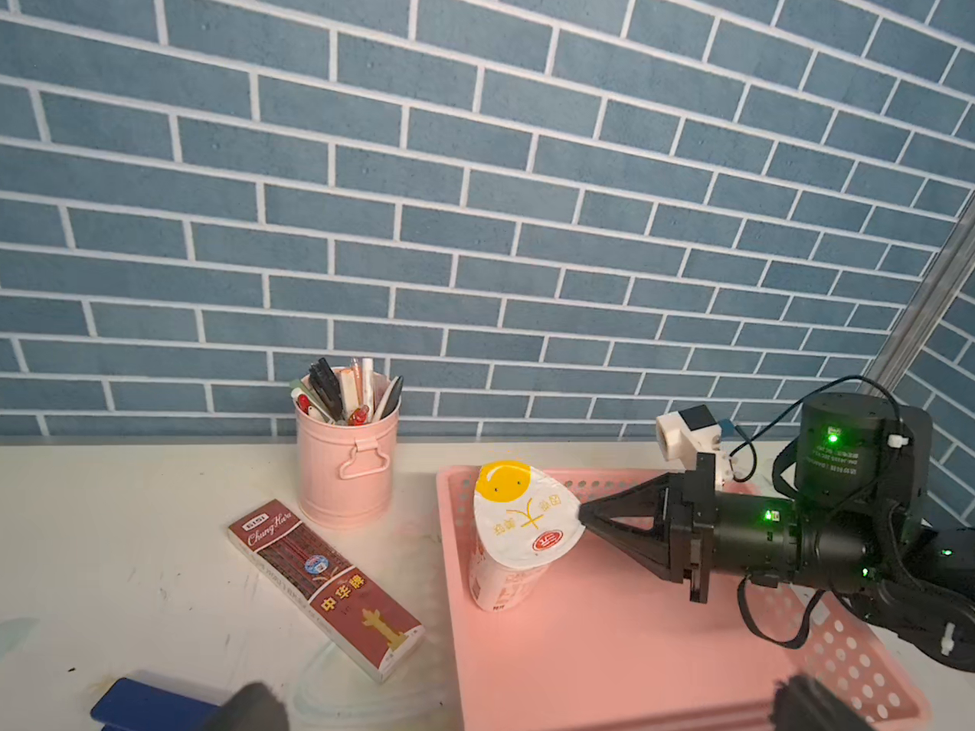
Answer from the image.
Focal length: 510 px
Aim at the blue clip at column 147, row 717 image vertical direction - down
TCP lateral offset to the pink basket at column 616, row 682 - right 7.5cm
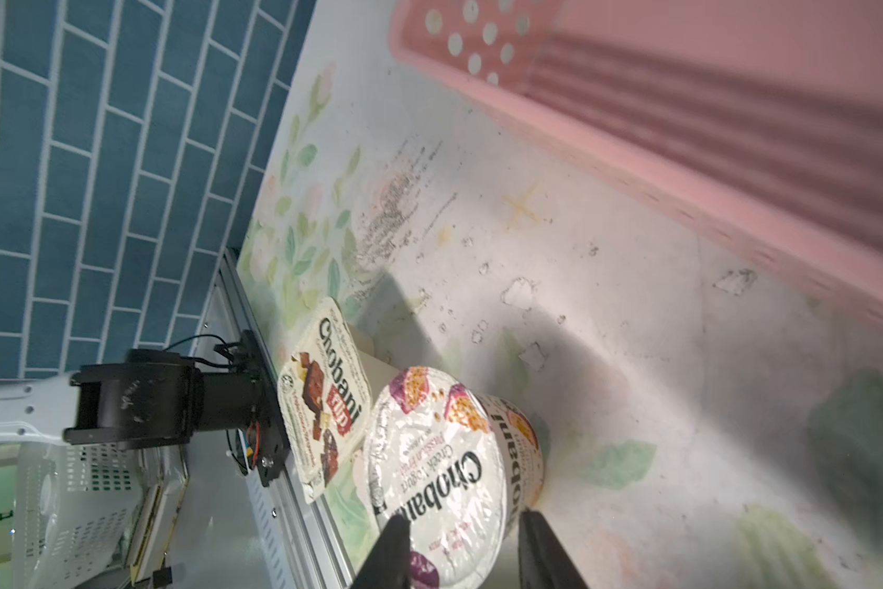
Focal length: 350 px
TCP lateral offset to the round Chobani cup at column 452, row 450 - left 0.2cm
